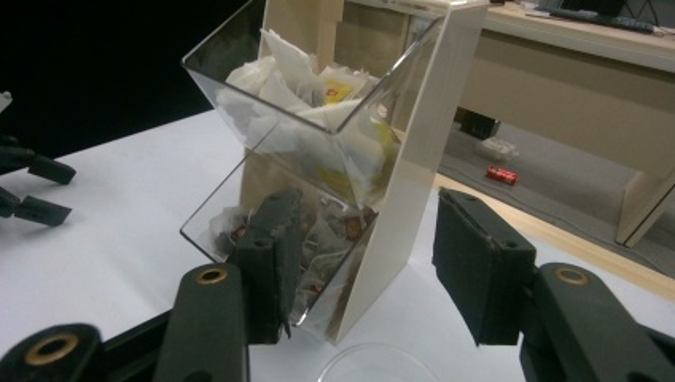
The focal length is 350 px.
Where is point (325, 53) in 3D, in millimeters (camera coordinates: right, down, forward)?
(-10, -118, 297)

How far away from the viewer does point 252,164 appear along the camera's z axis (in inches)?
11.62

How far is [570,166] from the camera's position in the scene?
1905 millimetres

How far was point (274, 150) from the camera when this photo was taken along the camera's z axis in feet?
0.77

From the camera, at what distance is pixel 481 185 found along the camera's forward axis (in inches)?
65.76

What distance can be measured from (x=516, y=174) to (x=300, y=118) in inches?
70.18

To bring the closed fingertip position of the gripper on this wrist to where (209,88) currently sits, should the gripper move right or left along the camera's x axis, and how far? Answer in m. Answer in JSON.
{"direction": "left", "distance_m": 0.088}

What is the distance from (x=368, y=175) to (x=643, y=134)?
1476mm

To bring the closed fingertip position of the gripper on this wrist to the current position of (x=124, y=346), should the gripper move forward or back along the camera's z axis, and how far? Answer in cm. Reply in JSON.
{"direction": "back", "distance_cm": 5.4}

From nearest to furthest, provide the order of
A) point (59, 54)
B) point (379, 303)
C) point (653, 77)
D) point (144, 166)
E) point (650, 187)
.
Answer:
point (379, 303)
point (144, 166)
point (59, 54)
point (653, 77)
point (650, 187)

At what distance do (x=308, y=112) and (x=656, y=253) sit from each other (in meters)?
1.80

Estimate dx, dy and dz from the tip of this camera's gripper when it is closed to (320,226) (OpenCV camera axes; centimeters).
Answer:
(-2.3, 2.4, 18.4)

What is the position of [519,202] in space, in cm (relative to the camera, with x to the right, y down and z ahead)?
(83.9, 5.6, 158.2)

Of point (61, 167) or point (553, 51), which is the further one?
point (553, 51)

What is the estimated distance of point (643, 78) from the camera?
3.761 feet

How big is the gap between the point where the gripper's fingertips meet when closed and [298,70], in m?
0.12

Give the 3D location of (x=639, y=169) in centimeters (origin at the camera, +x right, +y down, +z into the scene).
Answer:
(112.2, -7.9, 127.4)

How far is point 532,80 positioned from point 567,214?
635 mm

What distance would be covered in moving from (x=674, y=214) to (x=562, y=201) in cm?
51.7

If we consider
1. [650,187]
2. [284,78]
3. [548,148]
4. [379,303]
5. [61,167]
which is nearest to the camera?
[284,78]

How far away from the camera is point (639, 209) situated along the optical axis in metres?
1.37

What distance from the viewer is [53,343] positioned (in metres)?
0.05

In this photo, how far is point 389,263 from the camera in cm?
30.9

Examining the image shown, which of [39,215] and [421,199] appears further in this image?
[39,215]

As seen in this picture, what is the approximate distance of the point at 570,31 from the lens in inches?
47.23

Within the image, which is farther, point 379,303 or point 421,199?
point 379,303

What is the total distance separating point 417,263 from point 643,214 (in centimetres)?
146.6
